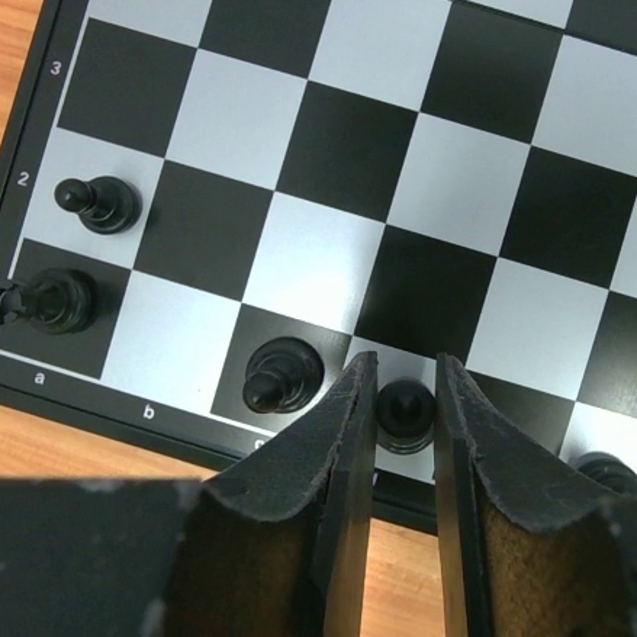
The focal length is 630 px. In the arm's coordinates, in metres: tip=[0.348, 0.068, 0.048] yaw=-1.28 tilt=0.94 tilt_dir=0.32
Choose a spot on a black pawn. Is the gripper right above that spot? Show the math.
Black pawn: pixel (282, 377)
Going straight down, the gripper lands at: (406, 363)
Offset right in the image ≈ -0.030 m
Offset up in the image ≈ -0.003 m
Image right, in the arm's axes = (cos(yaw), sin(yaw)) = (cos(-1.28), sin(-1.28)) = (0.287, -0.958)
Image up, in the arm's axes = (-sin(yaw), cos(yaw)) = (0.958, 0.287)
Move = offset right × image right + offset up × image up = -0.030 × (0.287, -0.958) + (-0.003) × (0.958, 0.287) = (-0.011, 0.028) m
Goal = tip + move = (0.348, 0.068) + (-0.011, 0.028) = (0.337, 0.096) m
Length of the move = √((-0.011)² + 0.028²) = 0.030 m
Lined up (within 0.02 m)? 0.030 ≥ 0.02, so no
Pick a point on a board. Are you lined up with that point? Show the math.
Board: pixel (597, 131)
Going straight down, the gripper lands at: (406, 363)
Offset right in the image ≈ 0.050 m
Offset up in the image ≈ 0.063 m
Image right, in the arm's axes = (cos(yaw), sin(yaw)) = (cos(-1.28), sin(-1.28)) = (0.287, -0.958)
Image up, in the arm's axes = (-sin(yaw), cos(yaw)) = (0.958, 0.287)
Move = offset right × image right + offset up × image up = 0.050 × (0.287, -0.958) + 0.063 × (0.958, 0.287) = (0.075, -0.030) m
Goal = tip + move = (0.348, 0.068) + (0.075, -0.030) = (0.423, 0.038) m
Length of the move = √(0.075² + (-0.030)²) = 0.081 m
Lined up (within 0.02 m)? 0.081 ≥ 0.02, so no
